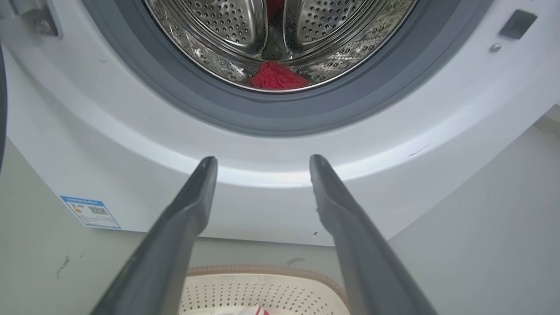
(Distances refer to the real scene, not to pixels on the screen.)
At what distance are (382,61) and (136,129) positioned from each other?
0.304 m

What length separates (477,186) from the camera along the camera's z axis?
767mm

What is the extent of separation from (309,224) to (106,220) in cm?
37.8

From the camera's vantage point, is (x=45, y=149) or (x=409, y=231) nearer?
(x=45, y=149)

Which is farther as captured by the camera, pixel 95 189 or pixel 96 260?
pixel 96 260

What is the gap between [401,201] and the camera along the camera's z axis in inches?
14.95

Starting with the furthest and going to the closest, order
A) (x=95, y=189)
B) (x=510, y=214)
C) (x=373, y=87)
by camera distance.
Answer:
(x=510, y=214), (x=95, y=189), (x=373, y=87)

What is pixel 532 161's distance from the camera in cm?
91.9

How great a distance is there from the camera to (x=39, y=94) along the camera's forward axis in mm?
219

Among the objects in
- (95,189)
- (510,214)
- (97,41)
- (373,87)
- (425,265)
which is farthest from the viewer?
(510,214)

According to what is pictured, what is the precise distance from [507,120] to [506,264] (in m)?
0.554

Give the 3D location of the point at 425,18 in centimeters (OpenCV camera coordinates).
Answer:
(14.3, -13.7, 22.8)

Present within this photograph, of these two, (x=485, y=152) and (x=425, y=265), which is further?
(x=425, y=265)

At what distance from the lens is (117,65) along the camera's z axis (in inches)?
8.71

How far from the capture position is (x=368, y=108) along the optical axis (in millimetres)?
263

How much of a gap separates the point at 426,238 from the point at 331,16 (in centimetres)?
59.4

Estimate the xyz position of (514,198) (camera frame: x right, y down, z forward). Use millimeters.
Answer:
(749, 131, 759)

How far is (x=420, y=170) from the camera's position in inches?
12.60

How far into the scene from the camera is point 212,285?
1.151ft

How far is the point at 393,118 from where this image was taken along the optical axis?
279 mm

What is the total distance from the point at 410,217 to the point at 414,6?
1.092 ft

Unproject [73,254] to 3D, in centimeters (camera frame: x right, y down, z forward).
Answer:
(-40.1, 19.0, 43.5)

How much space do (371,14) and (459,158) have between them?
388 mm
